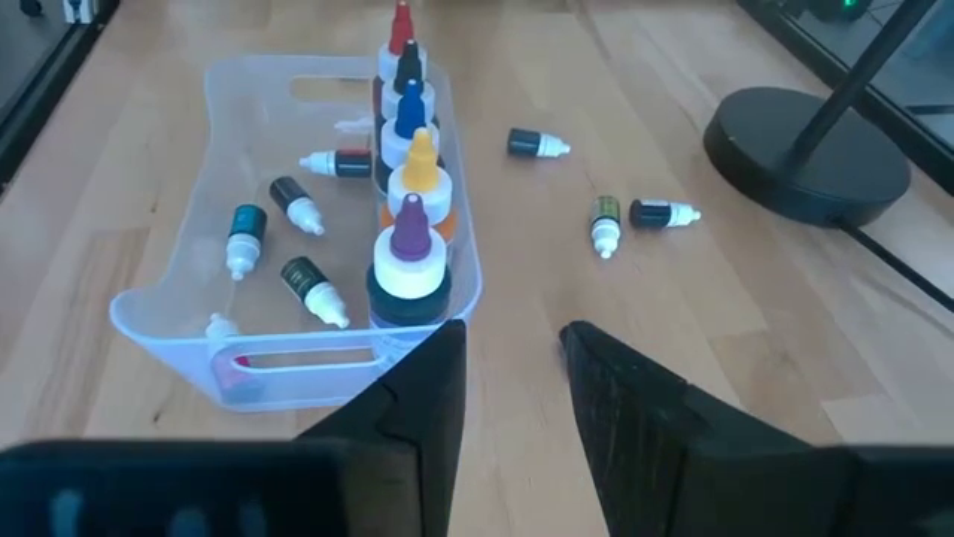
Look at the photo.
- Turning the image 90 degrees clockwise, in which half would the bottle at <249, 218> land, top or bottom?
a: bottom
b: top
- b
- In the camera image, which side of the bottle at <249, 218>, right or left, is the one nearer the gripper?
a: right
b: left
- a
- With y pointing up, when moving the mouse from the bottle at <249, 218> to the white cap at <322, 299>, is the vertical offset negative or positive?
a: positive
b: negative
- b
